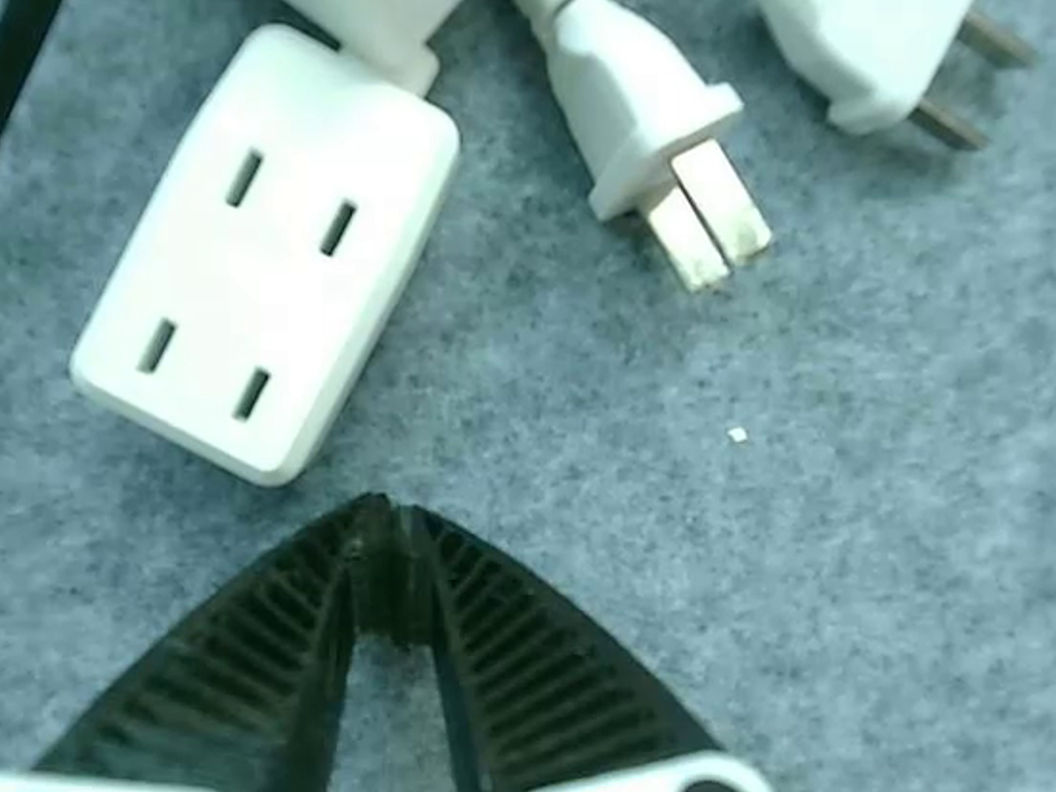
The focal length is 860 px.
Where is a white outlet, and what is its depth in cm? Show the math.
Position in the image: (272, 255)
Edge pixels: (176, 440), (367, 69)
Span in the image = √((367 - 176)² + (440 - 69)²) = 417 px
Actual span ≈ 5.0 cm
Distance = focal length × actual span / span in the image = 860 × 5.0 / 417 = 10.3 cm
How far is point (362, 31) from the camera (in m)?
0.10
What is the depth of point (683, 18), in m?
0.12
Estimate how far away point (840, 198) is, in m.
0.12
